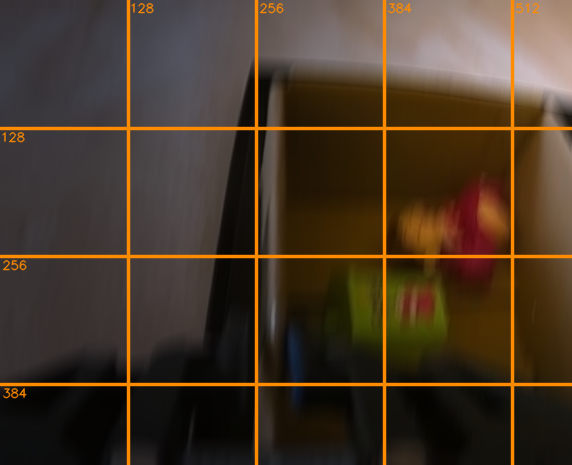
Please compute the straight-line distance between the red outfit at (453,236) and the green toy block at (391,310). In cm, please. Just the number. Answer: 7.2
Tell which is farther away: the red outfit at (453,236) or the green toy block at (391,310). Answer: red outfit
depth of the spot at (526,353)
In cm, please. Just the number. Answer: 23.9
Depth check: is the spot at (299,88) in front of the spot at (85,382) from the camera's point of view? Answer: no
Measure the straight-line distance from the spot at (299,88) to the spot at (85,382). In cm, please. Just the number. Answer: 17.8
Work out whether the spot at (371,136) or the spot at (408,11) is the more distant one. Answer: spot at (408,11)
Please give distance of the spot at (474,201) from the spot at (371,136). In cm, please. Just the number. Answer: 7.4
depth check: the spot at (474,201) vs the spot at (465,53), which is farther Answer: spot at (465,53)
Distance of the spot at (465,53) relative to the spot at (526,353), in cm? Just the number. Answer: 33.9
